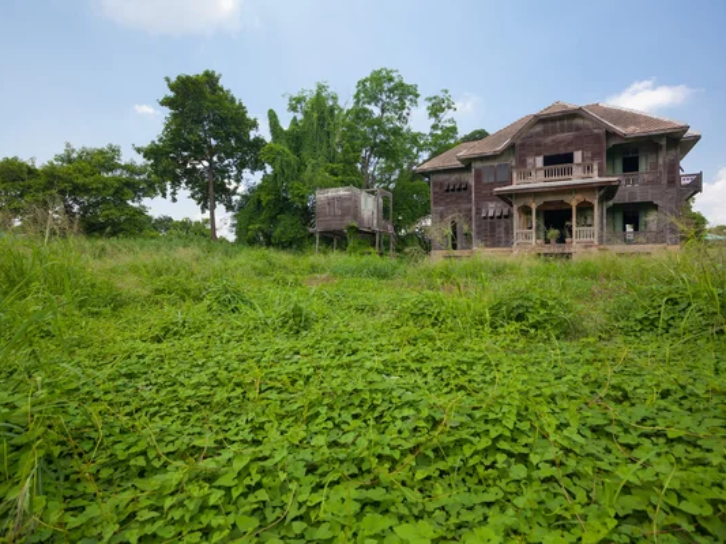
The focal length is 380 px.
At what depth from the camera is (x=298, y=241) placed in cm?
2587

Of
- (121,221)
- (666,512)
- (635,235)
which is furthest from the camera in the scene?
(121,221)

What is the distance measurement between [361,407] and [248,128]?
3133cm

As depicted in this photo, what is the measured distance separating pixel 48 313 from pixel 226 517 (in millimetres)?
1842

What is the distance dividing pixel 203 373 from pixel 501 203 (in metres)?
18.4

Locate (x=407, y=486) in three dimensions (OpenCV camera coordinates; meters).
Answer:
(0.21, 1.02, 1.83)

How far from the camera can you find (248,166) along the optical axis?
30.7m

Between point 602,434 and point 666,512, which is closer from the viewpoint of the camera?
point 666,512

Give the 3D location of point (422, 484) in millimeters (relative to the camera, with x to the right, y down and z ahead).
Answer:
(286, 1029, 1850)

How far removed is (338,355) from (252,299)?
2.69m

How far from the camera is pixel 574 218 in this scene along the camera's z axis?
1488 centimetres

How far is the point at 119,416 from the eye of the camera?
231cm

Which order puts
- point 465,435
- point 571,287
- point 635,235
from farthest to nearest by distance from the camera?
point 635,235, point 571,287, point 465,435

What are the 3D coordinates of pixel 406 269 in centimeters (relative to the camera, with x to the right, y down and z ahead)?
(111, -5, 985)

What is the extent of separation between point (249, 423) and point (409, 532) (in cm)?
124

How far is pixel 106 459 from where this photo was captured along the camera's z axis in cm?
196

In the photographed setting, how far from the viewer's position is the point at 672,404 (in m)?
2.38

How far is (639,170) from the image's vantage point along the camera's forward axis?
16.8 meters

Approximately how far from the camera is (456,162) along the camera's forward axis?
2062 centimetres

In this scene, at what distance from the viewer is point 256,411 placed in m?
2.42

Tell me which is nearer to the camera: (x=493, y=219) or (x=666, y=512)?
(x=666, y=512)

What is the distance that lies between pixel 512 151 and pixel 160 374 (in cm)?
1919

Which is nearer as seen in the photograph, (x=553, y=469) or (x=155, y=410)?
(x=553, y=469)
